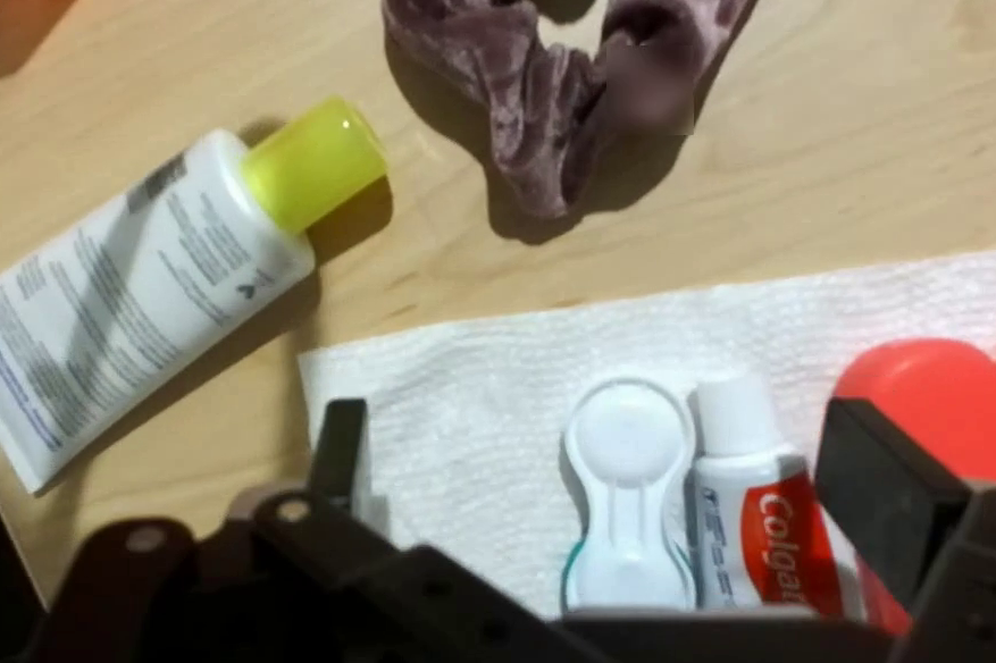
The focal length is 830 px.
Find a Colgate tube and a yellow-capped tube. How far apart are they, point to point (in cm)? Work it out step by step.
Colgate tube: at (762, 527), depth ~ 19.0 cm
Yellow-capped tube: at (119, 305), depth ~ 19.7 cm
Offset across the image ~ 15.7 cm
Depth offset = 19.7 - 19.0 = 0.7 cm
Straight-line distance = sqrt(offset across the image**2 + depth offset**2) = sqrt(15.7**2 + 0.7**2) = 15.7 cm
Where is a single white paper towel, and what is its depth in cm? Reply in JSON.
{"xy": [449, 418], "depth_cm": 21.0}
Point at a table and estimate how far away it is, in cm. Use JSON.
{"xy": [961, 178], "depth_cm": 19.9}
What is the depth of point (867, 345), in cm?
20.1
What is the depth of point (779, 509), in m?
0.188
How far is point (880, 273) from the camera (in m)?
0.200
